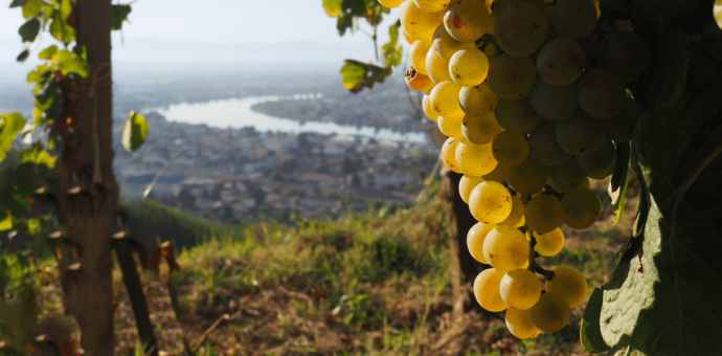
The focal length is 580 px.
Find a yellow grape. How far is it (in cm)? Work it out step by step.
Pixel: (490, 202)
Opposite edges: (471, 192), (510, 213)
Size in the image = √((510 − 471)² + (213 − 192)²) = 44 px
Real size ≈ 1.5 cm
Distance = focal length × real size / size in the image = 580 × 1.5 / 44 = 19.8 cm
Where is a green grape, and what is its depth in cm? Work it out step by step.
Pixel: (625, 54)
Opposite edges: (600, 44), (649, 64)
Size in the image = √((649 − 600)² + (64 − 44)²) = 53 px
Real size ≈ 1.4 cm
Distance = focal length × real size / size in the image = 580 × 1.4 / 53 = 15.3 cm
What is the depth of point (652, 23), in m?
0.158
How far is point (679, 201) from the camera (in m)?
0.159
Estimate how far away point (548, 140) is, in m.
0.174
